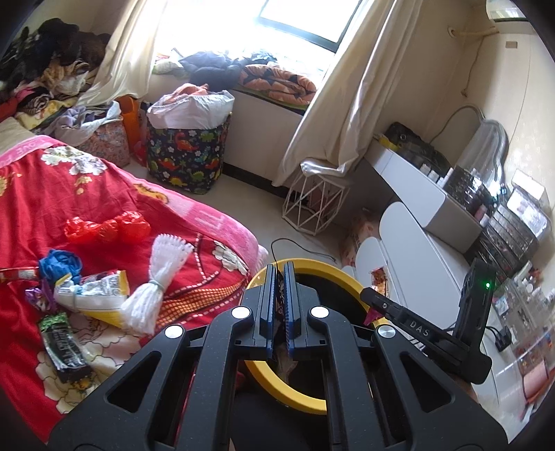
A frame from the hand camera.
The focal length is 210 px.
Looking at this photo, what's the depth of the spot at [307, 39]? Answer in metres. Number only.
1.48
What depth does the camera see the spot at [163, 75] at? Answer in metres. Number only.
1.18
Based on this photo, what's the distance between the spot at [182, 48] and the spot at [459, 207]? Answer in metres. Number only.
2.26
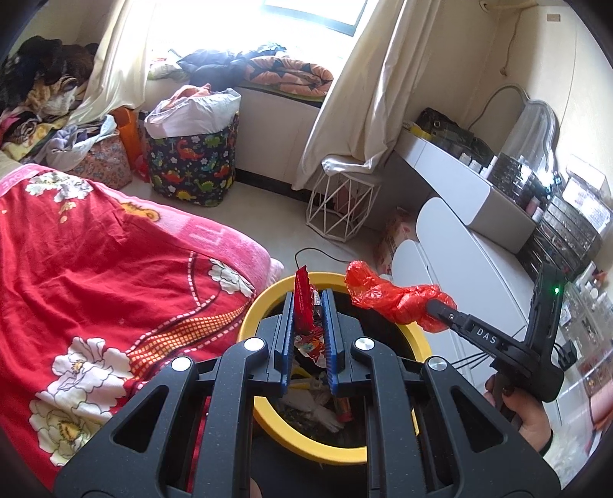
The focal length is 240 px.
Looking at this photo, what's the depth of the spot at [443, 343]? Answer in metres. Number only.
0.50
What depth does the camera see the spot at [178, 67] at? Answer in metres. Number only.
1.08
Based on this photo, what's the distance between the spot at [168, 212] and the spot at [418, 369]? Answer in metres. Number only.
0.44
